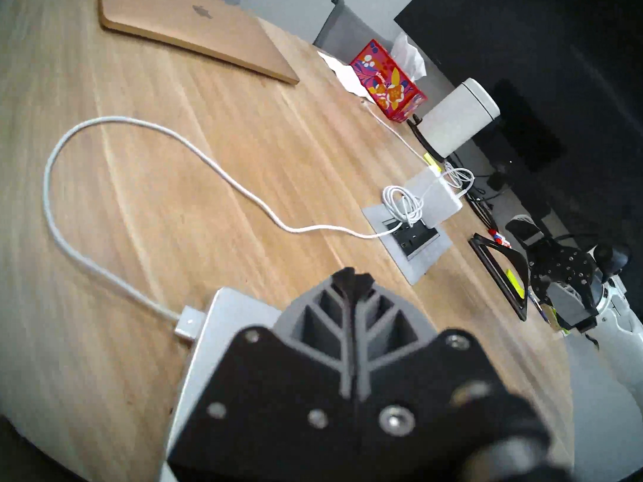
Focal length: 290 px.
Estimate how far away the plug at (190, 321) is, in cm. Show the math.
Physical size ≈ 1.7 cm
Opposite edges: (183, 339), (196, 309)
Size in pixels = sqrt((196 - 183)^2 + (339 - 309)^2) = 33 px
Distance = focal length * physical size / size in pixels = 290 * 1.7 / 33 = 14.9 cm
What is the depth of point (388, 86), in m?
0.841
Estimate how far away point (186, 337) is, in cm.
14.3
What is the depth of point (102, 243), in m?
0.145
